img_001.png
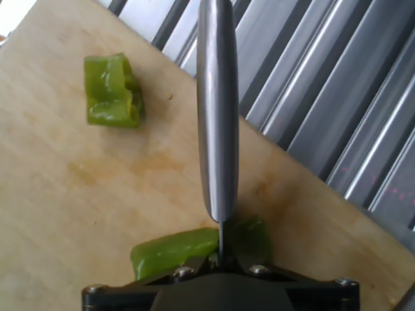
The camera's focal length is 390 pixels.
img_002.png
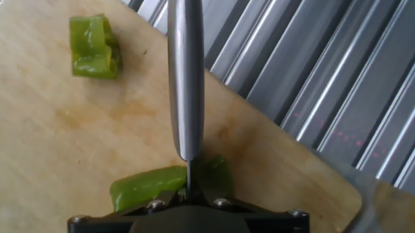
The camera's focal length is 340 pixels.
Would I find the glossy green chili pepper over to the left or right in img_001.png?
left
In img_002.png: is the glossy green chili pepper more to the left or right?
left
